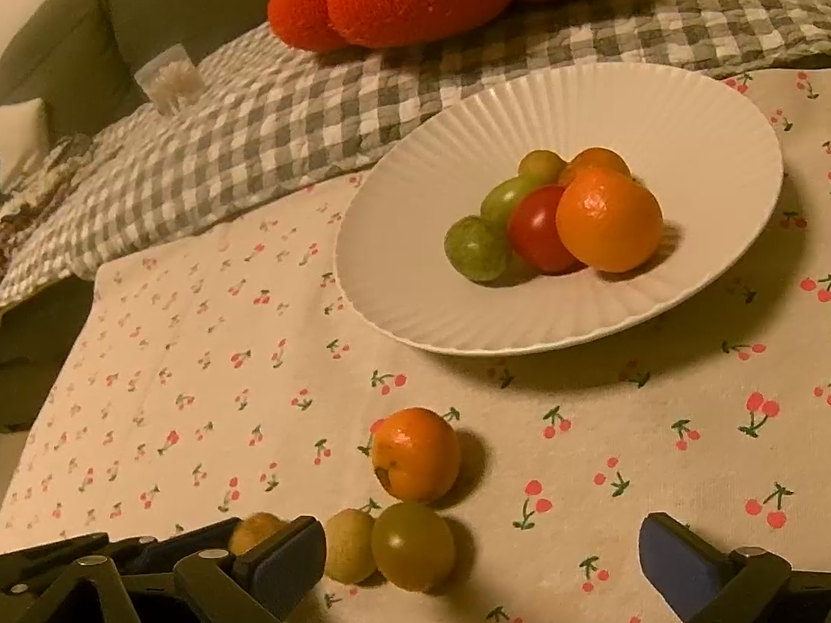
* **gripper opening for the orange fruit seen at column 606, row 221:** 1.6 inches.
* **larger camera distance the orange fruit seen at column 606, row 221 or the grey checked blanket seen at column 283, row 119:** The grey checked blanket.
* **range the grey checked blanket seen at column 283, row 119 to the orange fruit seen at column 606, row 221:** 12.6 inches.
